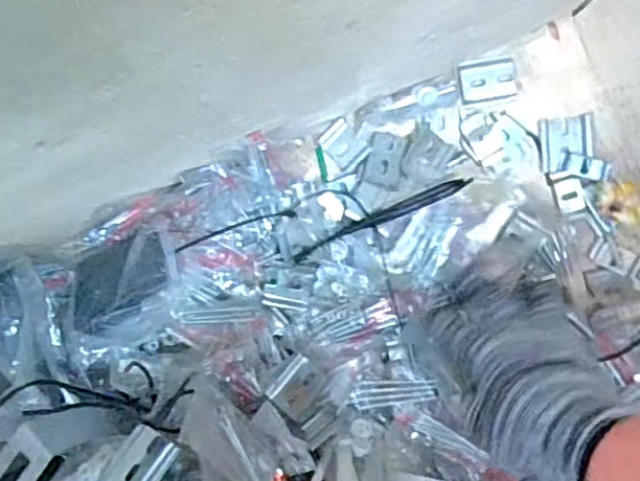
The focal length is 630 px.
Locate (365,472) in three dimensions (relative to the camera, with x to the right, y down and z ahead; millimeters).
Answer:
(31, 160, 433)

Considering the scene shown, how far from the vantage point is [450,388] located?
0.441 metres

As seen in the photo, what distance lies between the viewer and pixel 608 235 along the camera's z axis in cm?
46.1

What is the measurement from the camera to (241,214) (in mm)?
469

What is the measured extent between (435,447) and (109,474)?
0.214 m

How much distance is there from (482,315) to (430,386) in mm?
63

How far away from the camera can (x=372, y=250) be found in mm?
464

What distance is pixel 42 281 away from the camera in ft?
1.502

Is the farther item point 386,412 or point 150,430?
point 386,412

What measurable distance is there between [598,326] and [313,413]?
221mm

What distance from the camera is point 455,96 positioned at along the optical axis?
463 millimetres

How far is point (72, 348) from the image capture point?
1.515 feet

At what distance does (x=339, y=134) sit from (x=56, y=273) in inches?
9.36

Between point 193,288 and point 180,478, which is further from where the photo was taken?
point 193,288

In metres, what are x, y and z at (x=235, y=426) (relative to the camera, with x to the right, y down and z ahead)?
(-0.056, 0.122, 0.413)

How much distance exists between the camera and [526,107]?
466 millimetres

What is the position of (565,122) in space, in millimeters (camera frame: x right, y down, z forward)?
(181, -87, 462)

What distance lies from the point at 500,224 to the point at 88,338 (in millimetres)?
316

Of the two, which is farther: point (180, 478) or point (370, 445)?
point (370, 445)

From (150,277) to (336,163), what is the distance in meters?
0.161

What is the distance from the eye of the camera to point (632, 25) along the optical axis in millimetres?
386
